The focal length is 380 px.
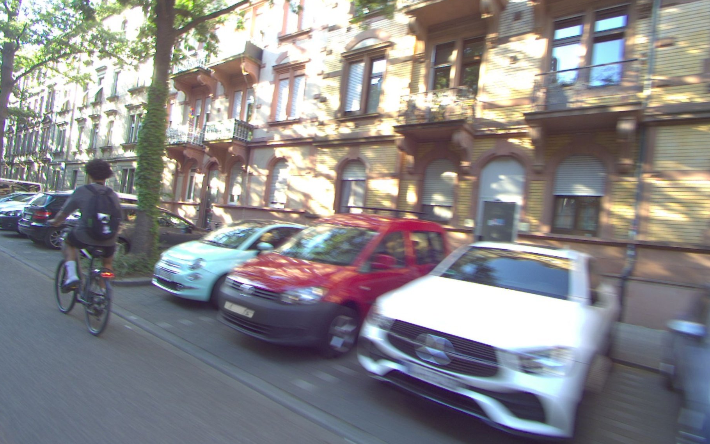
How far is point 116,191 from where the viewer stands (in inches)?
184

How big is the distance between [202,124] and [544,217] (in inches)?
693

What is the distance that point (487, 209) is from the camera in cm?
1133

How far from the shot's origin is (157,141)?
8399mm

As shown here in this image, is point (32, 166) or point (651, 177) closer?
point (651, 177)

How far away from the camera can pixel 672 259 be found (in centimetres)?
833

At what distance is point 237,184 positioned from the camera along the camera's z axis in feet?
60.5

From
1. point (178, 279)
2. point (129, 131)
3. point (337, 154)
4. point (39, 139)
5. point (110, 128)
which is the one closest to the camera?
point (178, 279)

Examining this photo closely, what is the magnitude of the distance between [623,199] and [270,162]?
1265 centimetres

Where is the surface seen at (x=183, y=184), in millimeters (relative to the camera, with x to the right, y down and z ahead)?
(-9380, -1946, 21053)

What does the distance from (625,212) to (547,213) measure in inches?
65.1

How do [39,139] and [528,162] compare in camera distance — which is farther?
[39,139]

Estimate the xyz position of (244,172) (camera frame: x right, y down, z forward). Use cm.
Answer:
(-515, -220, 1790)

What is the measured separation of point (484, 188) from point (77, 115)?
34.9 m

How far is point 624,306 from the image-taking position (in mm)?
8666

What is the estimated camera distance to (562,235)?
31.7ft

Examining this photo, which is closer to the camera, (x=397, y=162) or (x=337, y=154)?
(x=397, y=162)

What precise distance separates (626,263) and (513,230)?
2682mm

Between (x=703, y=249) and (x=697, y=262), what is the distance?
0.30 m

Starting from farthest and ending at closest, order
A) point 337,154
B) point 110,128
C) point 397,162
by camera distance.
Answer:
1. point 110,128
2. point 337,154
3. point 397,162

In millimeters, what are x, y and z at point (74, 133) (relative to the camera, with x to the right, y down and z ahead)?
(-23339, -7063, 32135)

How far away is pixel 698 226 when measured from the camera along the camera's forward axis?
8152mm

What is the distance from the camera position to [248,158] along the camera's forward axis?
17.8 m
